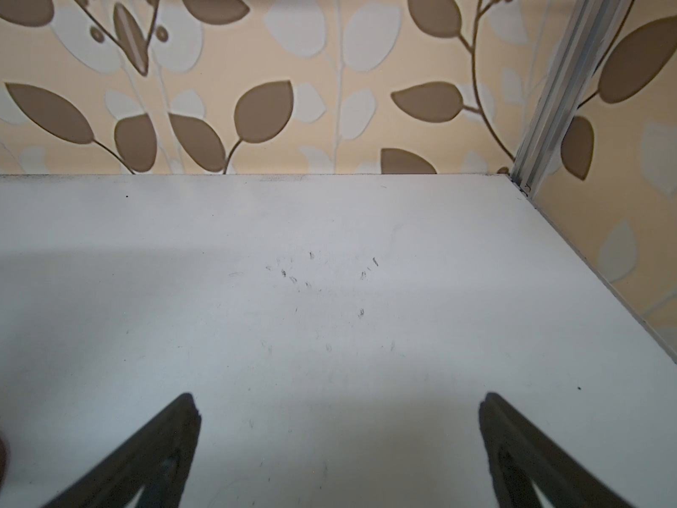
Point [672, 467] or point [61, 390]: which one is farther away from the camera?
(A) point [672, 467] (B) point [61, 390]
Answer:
(B)
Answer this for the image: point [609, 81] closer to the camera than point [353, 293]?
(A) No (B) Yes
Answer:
(A)
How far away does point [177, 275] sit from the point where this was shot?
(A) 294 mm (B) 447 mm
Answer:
(A)
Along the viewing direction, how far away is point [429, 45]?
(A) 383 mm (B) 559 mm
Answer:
(A)
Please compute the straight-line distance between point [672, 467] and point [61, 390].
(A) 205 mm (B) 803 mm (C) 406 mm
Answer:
(C)
